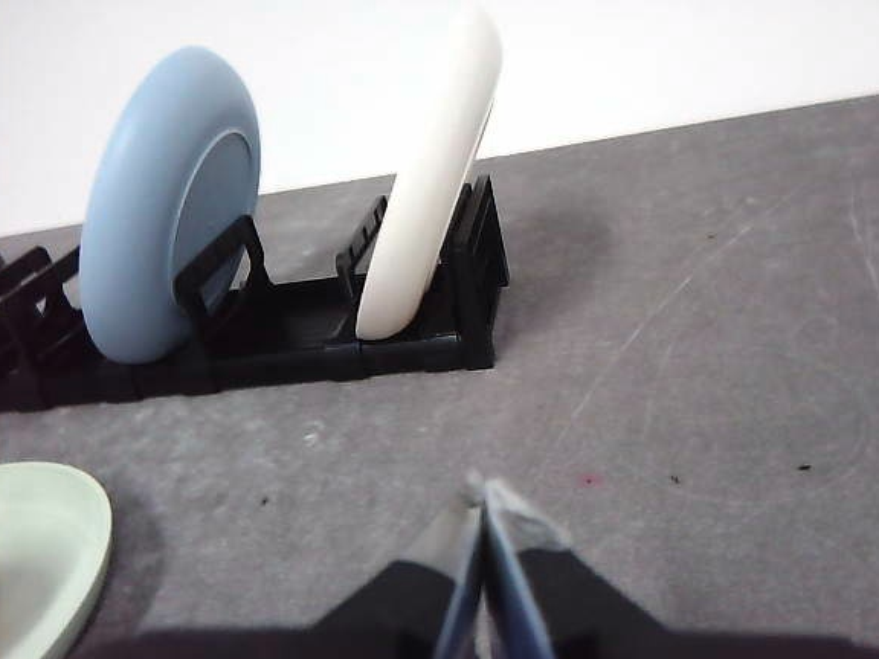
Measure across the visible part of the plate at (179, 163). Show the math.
Real size ≈ 17.6 cm
Edges: (94, 343), (233, 71)
Size in pixels = sqrt((233 - 94)^2 + (343 - 71)^2) = 305 px
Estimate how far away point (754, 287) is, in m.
0.417
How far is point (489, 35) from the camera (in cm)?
33.1
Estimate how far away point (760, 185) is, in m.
0.547
